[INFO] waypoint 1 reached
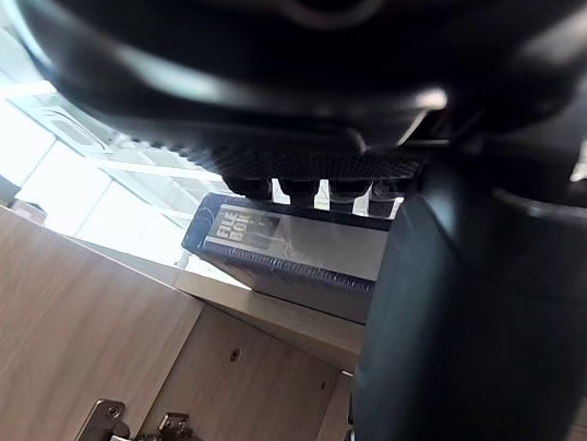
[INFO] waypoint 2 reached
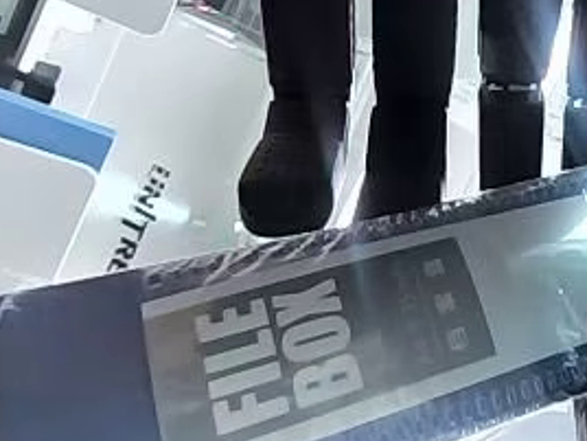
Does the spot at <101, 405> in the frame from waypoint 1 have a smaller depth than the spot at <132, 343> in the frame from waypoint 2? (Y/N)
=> N
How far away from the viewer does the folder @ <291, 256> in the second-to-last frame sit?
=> 130 mm
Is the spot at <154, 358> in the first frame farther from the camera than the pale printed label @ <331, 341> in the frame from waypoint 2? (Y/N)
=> Y
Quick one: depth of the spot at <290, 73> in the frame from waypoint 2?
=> 125 mm
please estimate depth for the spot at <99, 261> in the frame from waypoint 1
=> 197 mm
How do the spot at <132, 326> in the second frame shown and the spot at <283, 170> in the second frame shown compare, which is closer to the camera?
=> the spot at <132, 326> in the second frame shown
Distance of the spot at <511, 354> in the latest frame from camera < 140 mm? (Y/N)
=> Y
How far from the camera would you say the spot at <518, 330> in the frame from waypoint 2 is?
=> 80 mm
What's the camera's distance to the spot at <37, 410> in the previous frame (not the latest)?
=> 174 mm
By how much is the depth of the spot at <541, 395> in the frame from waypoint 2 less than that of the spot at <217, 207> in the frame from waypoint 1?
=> 76 mm
